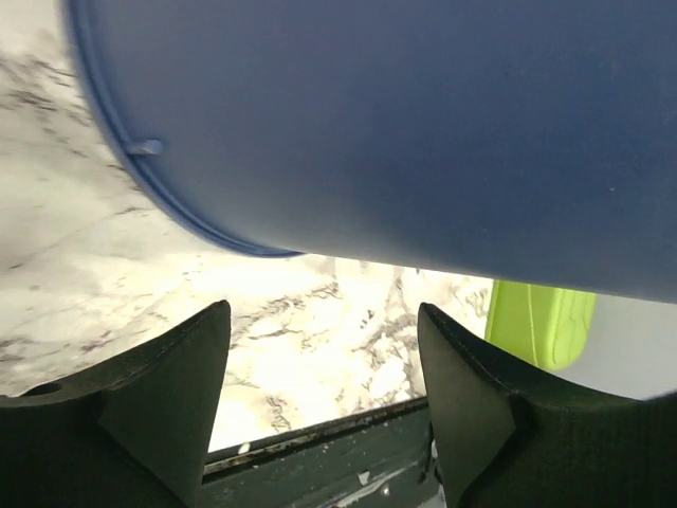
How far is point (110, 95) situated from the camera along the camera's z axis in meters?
0.180

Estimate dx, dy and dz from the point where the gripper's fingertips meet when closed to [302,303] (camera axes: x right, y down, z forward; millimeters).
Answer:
(-23, 14, 157)

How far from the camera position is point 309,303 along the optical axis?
1.022ft

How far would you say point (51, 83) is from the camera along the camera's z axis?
0.175 metres

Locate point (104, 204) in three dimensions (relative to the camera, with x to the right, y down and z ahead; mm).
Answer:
(-115, -26, 198)

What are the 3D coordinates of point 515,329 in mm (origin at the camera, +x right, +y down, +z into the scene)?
(234, 95, 556)

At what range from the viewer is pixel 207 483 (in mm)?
271

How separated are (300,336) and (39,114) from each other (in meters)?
0.206

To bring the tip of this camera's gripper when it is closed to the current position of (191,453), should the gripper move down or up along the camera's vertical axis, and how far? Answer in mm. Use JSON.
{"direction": "down", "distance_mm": 33}

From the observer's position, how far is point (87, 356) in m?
0.204

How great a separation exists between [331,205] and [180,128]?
72mm

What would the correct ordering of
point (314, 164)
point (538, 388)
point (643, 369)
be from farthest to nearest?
point (643, 369)
point (314, 164)
point (538, 388)

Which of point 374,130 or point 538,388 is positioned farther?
point 374,130

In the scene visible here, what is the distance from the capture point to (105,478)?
0.232ft

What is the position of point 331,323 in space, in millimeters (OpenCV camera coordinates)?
(-8, 51, 333)

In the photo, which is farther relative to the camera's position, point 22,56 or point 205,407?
point 22,56

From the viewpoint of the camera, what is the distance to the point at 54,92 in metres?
0.177

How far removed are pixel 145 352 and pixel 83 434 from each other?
33 mm

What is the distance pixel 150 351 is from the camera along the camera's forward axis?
0.320 feet

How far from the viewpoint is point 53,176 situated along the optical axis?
18.1cm

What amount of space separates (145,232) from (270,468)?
200 millimetres

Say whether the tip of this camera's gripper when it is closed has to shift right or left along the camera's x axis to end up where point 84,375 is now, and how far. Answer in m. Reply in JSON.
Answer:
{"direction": "left", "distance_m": 0.047}

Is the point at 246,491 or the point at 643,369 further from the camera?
the point at 643,369

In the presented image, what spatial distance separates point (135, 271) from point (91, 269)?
0.021 metres

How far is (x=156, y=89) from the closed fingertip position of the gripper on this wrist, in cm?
10.6

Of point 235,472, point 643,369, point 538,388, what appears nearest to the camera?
point 538,388

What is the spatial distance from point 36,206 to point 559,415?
20.9 centimetres
